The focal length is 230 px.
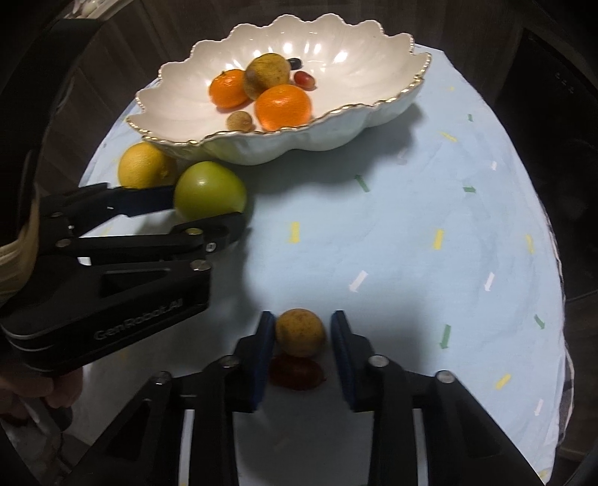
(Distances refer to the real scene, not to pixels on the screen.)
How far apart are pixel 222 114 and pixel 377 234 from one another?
0.194 meters

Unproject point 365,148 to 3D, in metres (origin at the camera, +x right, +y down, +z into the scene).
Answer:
(0.050, -0.087, 0.164)

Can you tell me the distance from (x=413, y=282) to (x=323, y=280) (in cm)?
5.6

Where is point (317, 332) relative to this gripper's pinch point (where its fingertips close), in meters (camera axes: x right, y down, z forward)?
(0.006, 0.000, -0.020)

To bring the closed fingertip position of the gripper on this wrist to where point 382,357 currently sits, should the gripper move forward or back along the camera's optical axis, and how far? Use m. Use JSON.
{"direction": "back", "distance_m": 0.051}

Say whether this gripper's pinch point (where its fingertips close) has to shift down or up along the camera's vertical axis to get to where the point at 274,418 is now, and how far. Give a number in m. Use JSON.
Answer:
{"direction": "down", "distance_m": 0.057}

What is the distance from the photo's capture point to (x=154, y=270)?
67 millimetres

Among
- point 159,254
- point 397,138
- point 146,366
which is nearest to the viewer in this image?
point 159,254

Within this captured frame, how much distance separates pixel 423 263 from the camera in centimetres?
13.1

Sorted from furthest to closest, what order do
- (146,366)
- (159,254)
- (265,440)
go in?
(146,366), (265,440), (159,254)

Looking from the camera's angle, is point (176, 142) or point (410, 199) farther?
point (410, 199)

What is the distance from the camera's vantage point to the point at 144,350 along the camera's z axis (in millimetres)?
131

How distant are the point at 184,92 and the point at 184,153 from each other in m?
0.155

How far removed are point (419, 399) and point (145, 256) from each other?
118mm

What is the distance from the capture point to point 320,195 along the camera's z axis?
155 mm

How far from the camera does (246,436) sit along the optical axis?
10.7 centimetres

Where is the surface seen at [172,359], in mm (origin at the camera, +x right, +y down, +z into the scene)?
(-89, 69, 127)

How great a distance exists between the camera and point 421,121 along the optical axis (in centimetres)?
17.0

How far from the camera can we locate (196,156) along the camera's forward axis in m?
0.129

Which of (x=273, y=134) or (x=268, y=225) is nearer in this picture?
(x=273, y=134)

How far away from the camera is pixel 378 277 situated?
0.434 ft

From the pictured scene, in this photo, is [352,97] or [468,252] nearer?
[468,252]

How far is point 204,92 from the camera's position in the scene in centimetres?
20.5

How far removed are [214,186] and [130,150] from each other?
0.340ft

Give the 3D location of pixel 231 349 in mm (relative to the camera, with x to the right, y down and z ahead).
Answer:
(-43, 55, 127)

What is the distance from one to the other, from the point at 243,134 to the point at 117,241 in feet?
0.246

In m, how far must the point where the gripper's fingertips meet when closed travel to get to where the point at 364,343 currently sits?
0.044
